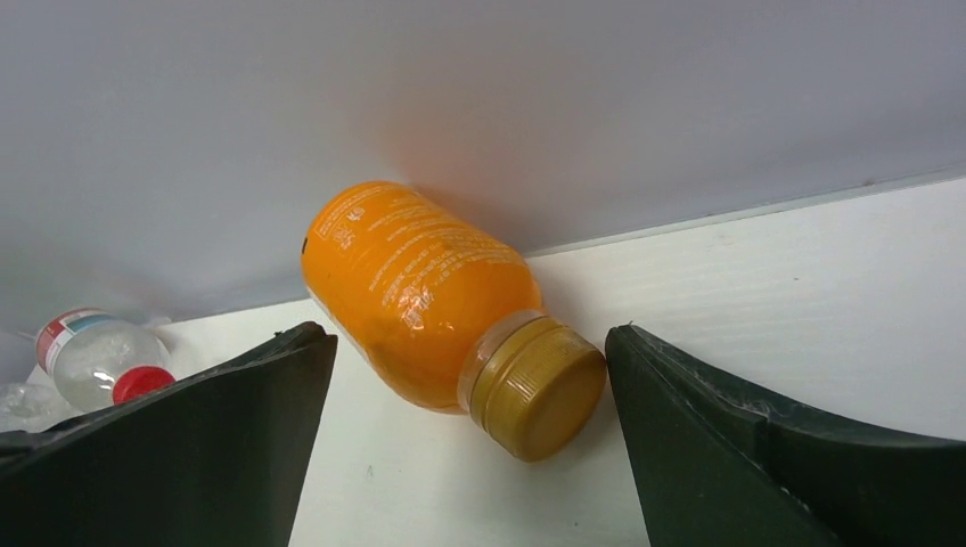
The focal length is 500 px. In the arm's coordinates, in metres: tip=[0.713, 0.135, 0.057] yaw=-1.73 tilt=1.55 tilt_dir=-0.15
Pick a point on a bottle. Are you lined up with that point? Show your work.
Bottle: at (424, 287)
Where the gripper would land, going straight down: (469, 333)
Offset right in the image ≈ -0.002 m
Offset up in the image ≈ 0.007 m
Image right, in the arm's axes = (cos(yaw), sin(yaw)) = (cos(-1.73), sin(-1.73)) = (-0.159, -0.987)
Image up, in the arm's axes = (-sin(yaw), cos(yaw)) = (0.987, -0.159)
Move = offset right × image right + offset up × image up = -0.002 × (-0.159, -0.987) + 0.007 × (0.987, -0.159) = (0.007, 0.001) m
Goal = tip + move = (0.713, 0.135) + (0.007, 0.001) = (0.720, 0.136) m
Length of the move = √(0.007² + 0.001²) = 0.007 m
Lined up (within 0.02 m)? 0.007 < 0.02, so yes
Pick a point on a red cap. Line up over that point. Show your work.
Red cap: at (146, 378)
Where the gripper would land, going straight down: (469, 333)
Offset right in the image ≈ -0.235 m
Offset up in the image ≈ 0.052 m (measured in the arm's xy plane; from this camera angle, the point appears below the landing spot)
Image right, in the arm's axes = (cos(yaw), sin(yaw)) = (cos(-1.73), sin(-1.73)) = (-0.159, -0.987)
Image up, in the arm's axes = (-sin(yaw), cos(yaw)) = (0.987, -0.159)
Move = offset right × image right + offset up × image up = -0.235 × (-0.159, -0.987) + 0.052 × (0.987, -0.159) = (0.089, 0.224) m
Goal = tip + move = (0.713, 0.135) + (0.089, 0.224) = (0.802, 0.359) m
Length of the move = √(0.089² + 0.224²) = 0.241 m
Lined up before moving (within 0.02 m)? 0.241 ≥ 0.02, so no
